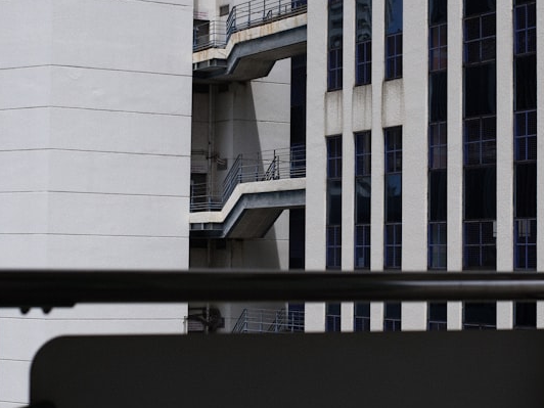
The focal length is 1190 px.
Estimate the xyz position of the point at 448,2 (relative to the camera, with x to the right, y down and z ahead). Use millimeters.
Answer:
(5793, -6617, 39196)

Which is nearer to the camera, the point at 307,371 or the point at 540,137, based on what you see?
the point at 307,371

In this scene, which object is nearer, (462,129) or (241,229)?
(462,129)

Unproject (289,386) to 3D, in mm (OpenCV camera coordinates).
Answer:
(56, 570, 3759)

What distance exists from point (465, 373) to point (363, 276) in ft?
2.41

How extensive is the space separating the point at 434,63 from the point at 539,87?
499 centimetres

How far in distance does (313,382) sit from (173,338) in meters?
0.55

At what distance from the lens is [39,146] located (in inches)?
1946

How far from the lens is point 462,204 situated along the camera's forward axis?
126 ft

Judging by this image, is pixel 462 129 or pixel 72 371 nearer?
pixel 72 371

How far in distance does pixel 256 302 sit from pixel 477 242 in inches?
1376

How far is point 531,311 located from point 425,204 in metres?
5.42

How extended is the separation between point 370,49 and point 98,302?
133 feet

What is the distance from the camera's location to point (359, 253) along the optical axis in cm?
4361

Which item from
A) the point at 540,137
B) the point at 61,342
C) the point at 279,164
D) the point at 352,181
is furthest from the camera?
the point at 279,164

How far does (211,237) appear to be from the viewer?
174 ft

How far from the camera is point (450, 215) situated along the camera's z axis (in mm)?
38755

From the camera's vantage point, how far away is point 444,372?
162 inches

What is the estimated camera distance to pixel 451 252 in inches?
1521

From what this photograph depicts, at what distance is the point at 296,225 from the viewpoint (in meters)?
52.0

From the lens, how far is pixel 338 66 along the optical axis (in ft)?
147

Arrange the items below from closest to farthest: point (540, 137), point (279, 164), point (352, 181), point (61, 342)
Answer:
point (61, 342)
point (540, 137)
point (352, 181)
point (279, 164)

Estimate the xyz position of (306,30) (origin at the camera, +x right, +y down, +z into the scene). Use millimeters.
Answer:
(1359, -6892, 47219)
